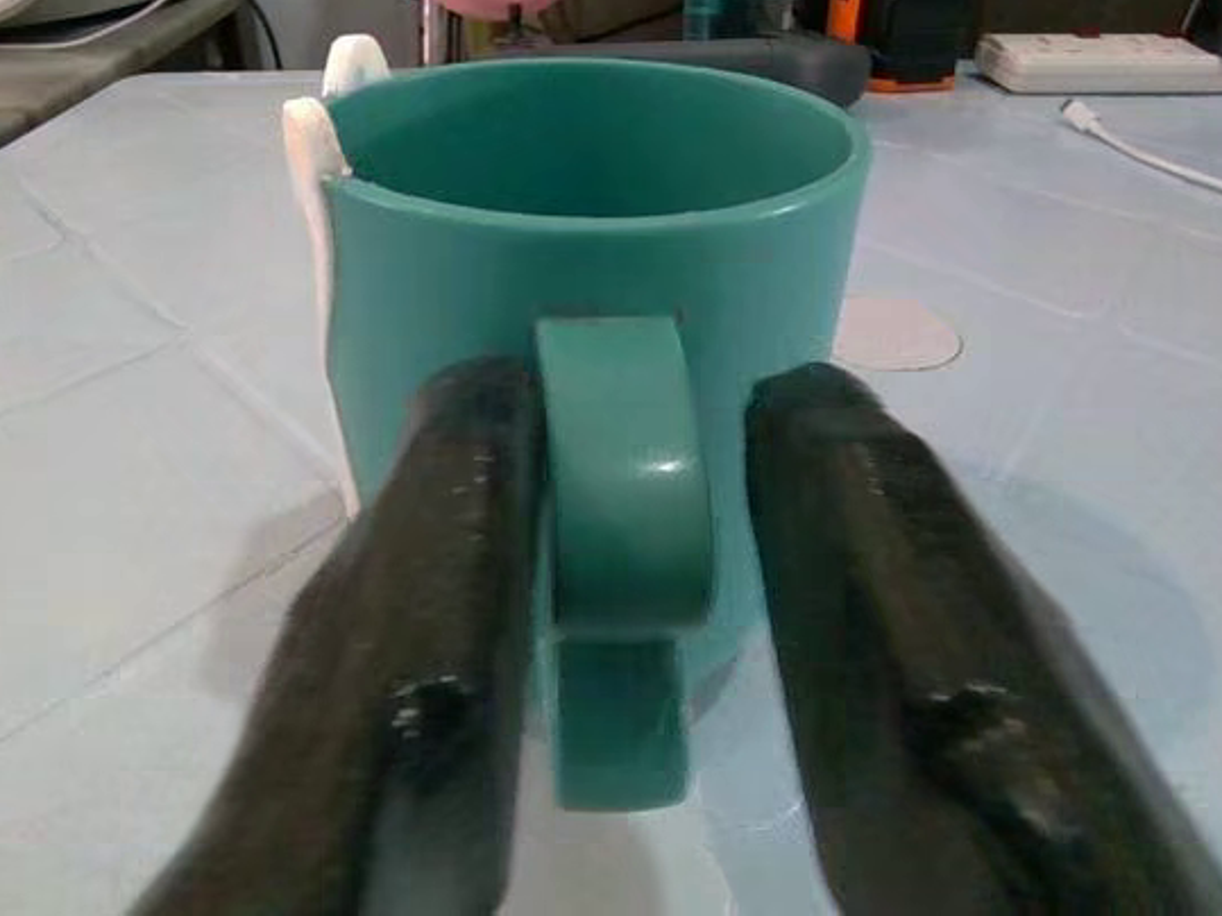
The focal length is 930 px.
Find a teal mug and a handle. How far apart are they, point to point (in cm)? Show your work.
Teal mug: at (617, 270), depth ≈ 10.7 cm
Handle: at (629, 475), depth ≈ 8.8 cm
Difference across the image ≈ 2.1 cm
Depth difference = 10.7 - 8.8 = 1.9 cm
Distance = √(difference across the image² + depth difference²) = √(2.1² + 1.9²) = 2.8 cm
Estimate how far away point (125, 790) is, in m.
0.144
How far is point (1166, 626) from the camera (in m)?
0.175
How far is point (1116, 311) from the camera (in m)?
0.291
